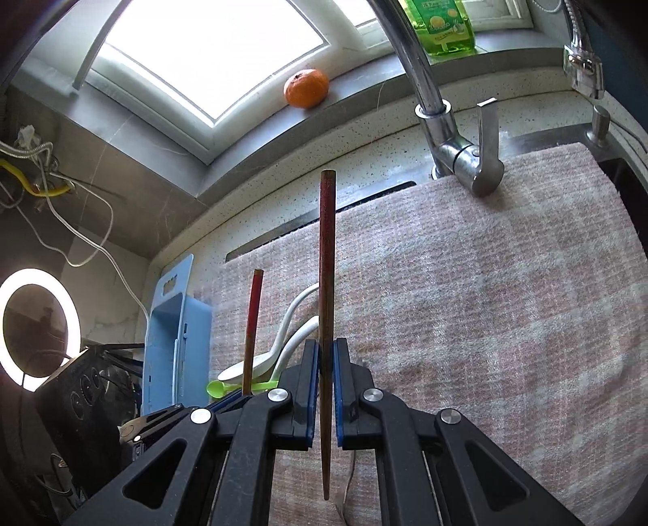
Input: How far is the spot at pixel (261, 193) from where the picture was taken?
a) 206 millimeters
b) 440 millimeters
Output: b) 440 millimeters
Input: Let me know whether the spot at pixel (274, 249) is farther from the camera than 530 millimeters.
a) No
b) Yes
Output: a) No
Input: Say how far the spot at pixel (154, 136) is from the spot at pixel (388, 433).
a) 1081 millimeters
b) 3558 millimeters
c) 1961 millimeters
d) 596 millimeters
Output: d) 596 millimeters
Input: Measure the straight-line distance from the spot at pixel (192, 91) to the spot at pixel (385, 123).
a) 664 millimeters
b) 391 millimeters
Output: b) 391 millimeters
